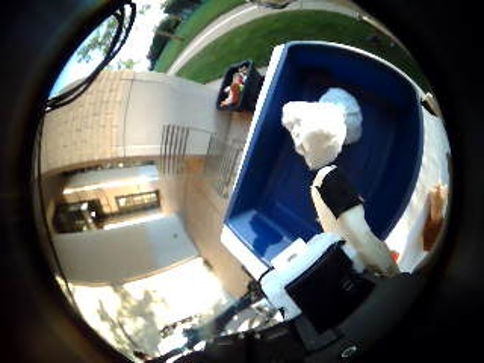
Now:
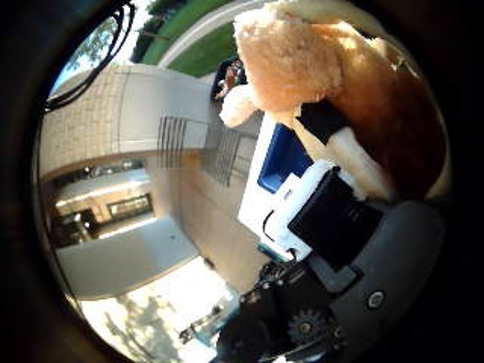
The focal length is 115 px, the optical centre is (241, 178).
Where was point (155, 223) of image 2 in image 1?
[159, 220]
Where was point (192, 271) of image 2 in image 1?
[191, 270]
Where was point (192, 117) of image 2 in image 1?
[196, 125]
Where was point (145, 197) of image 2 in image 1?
[154, 193]
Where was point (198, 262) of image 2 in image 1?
[198, 262]
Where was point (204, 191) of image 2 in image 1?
[208, 195]
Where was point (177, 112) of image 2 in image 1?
[181, 120]
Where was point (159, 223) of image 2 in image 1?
[164, 220]
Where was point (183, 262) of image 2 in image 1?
[183, 261]
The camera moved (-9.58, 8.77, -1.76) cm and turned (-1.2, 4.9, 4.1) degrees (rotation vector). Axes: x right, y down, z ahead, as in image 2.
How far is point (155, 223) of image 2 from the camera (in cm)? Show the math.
Match in image 1: (159, 220)
Lens distortion: too large to triangulate
Depth by eye ≈ 330.9 cm
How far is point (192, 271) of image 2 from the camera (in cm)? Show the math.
Match in image 1: (191, 270)
Lens distortion: too large to triangulate
Depth by eye ≈ 230.1 cm
